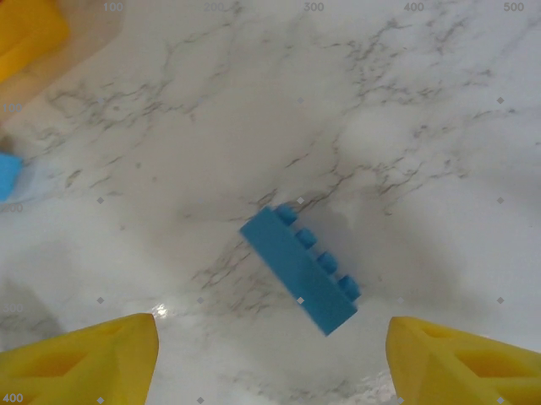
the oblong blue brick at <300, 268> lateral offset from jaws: right by 1.3 cm
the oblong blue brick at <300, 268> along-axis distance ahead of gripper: 5.7 cm
